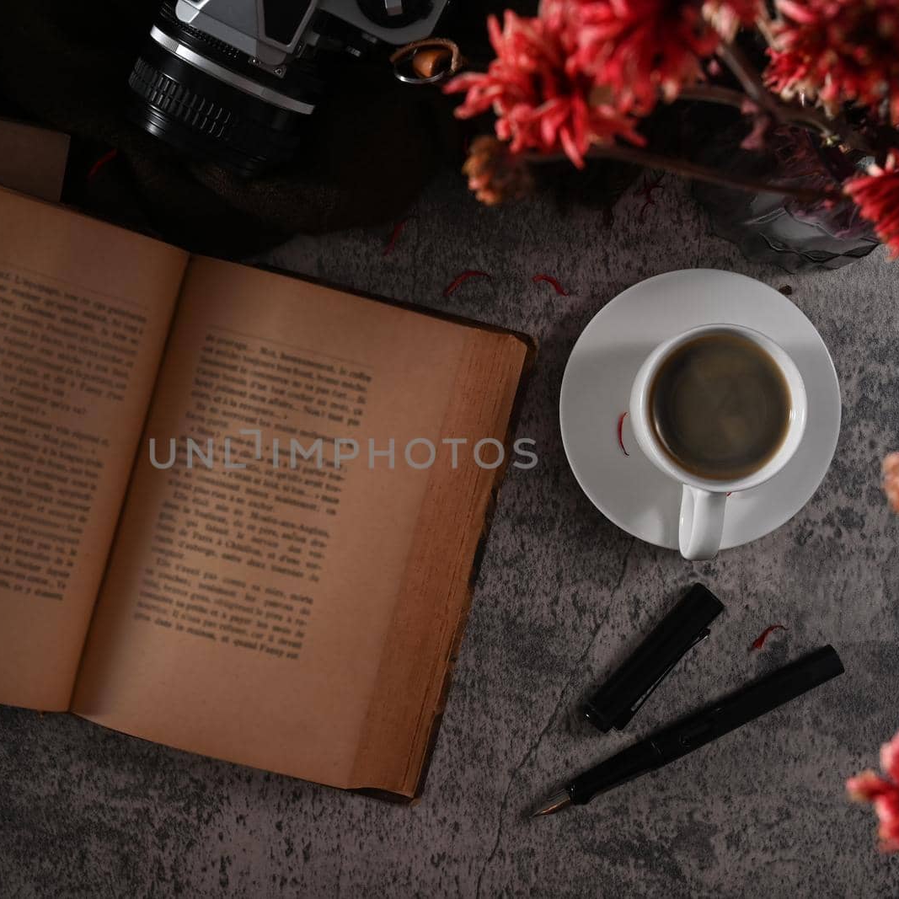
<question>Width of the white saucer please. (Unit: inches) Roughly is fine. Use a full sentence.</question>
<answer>The estimated width of the white saucer is 4 inches.</answer>
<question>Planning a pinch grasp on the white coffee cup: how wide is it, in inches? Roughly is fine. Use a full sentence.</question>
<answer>The width of the white coffee cup is 2 inches.</answer>
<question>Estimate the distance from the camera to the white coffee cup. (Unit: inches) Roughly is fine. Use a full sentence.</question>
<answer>From the lens, the white coffee cup is about 17 inches away.</answer>
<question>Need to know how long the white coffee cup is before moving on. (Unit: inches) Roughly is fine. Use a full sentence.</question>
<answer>Along its longest axis, the white coffee cup measures 3 inches.</answer>
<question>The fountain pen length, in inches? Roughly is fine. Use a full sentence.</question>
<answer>In the real world, the longest dimension of the fountain pen is about 6 inches.</answer>
